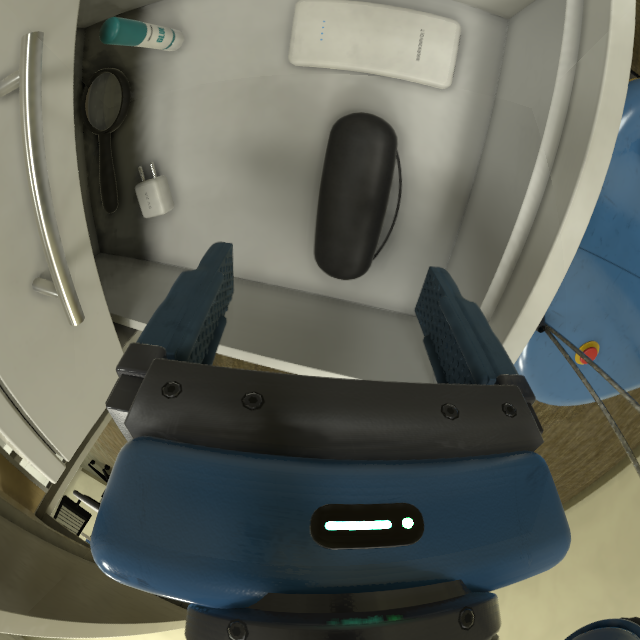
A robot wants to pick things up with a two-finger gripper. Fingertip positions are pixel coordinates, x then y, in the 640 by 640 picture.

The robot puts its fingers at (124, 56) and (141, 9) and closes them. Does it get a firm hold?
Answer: Yes

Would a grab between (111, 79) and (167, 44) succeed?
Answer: No

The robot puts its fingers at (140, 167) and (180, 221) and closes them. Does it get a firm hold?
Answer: Yes

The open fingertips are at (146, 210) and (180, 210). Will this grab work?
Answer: Yes

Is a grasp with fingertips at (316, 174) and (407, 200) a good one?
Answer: Yes

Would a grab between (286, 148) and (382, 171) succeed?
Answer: No

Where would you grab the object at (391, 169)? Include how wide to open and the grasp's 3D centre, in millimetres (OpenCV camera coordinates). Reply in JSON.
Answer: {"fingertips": [[312, 188], [408, 207]], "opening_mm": 90, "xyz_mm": [37, -113, 271]}

